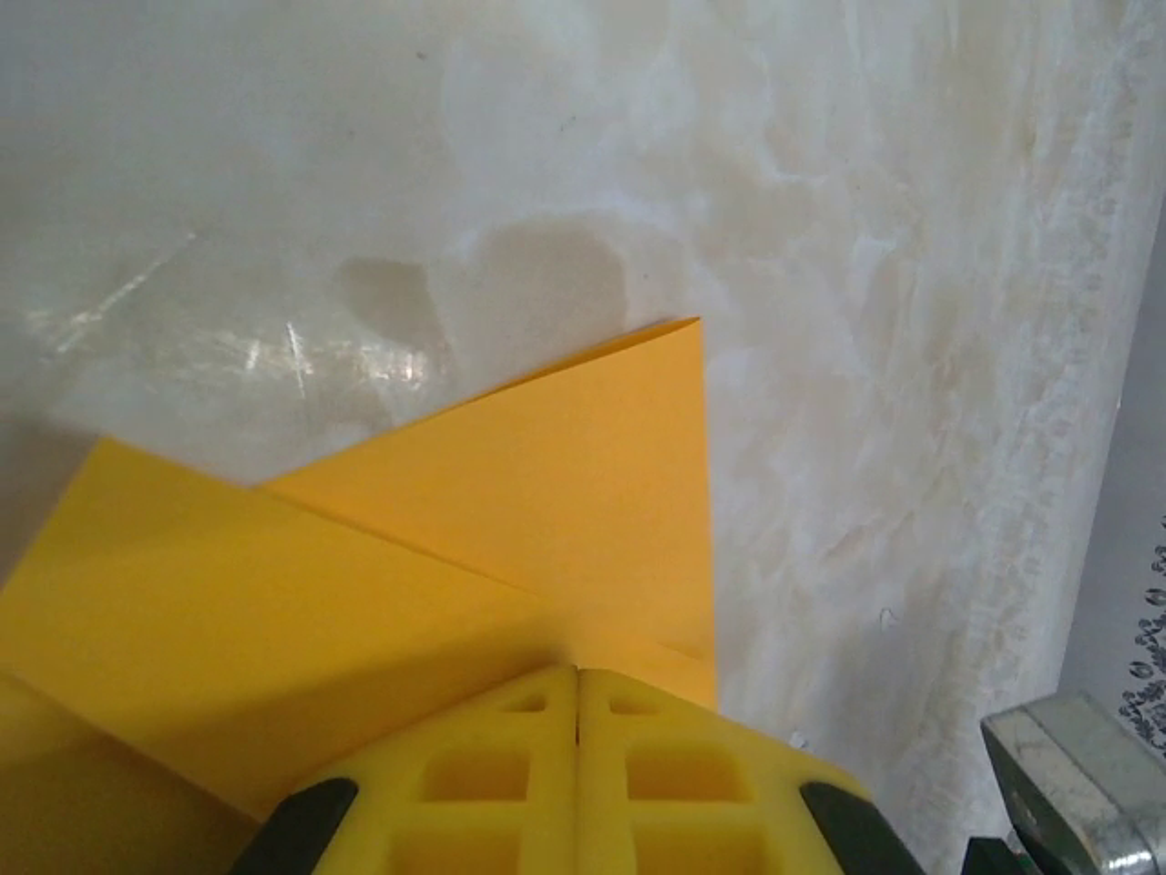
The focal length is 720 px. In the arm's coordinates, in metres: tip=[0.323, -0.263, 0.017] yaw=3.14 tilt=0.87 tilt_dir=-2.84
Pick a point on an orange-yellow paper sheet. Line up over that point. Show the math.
Orange-yellow paper sheet: pixel (245, 633)
Going straight down, the gripper lands at: (555, 694)
Error right in the image ≈ -0.039 m
Error up in the image ≈ 0.023 m
Image right, in the arm's axes = (cos(yaw), sin(yaw)) = (cos(3.14), sin(3.14)) = (-1.000, 0.002)
Image up, in the arm's axes = (-sin(yaw), cos(yaw)) = (-0.002, -1.000)
Move = error right × image right + error up × image up = -0.039 × (-1.000, 0.002) + 0.023 × (-0.002, -1.000) = (0.039, -0.023) m
Goal = tip + move = (0.323, -0.263) + (0.039, -0.023) = (0.362, -0.286) m
Length of the move = √(0.039² + (-0.023)²) = 0.045 m
Lined up before moving (within 0.02 m)? 0.045 ≥ 0.02, so no
